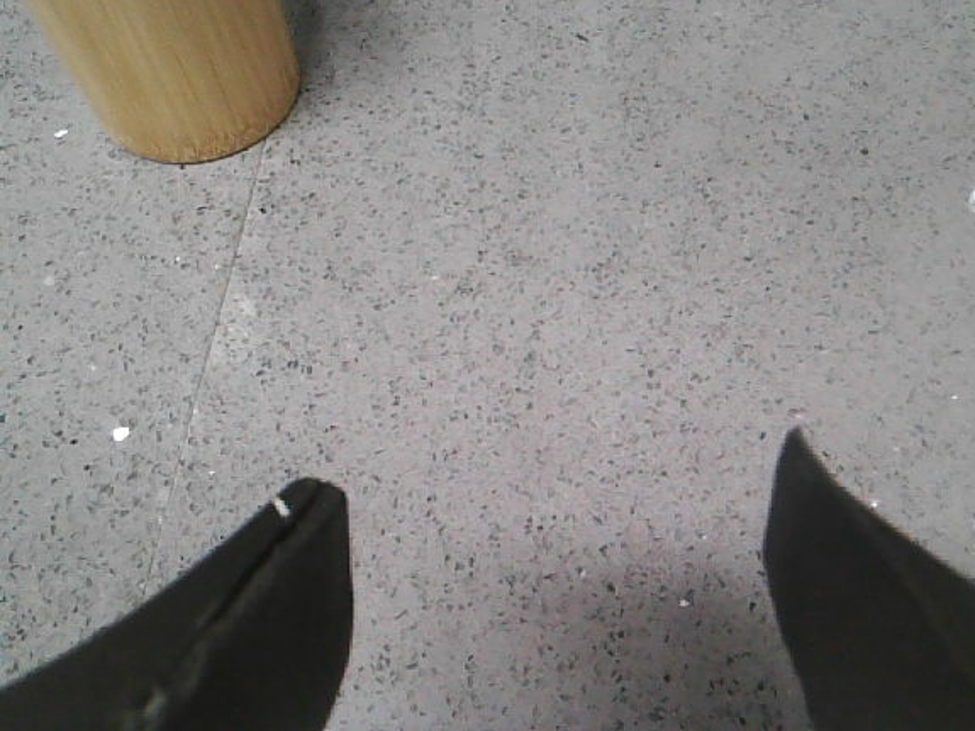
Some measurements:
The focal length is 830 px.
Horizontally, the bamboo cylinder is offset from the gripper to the left.
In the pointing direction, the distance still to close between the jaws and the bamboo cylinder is 17.9 cm.
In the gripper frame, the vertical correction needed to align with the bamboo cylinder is 6.4 cm up.
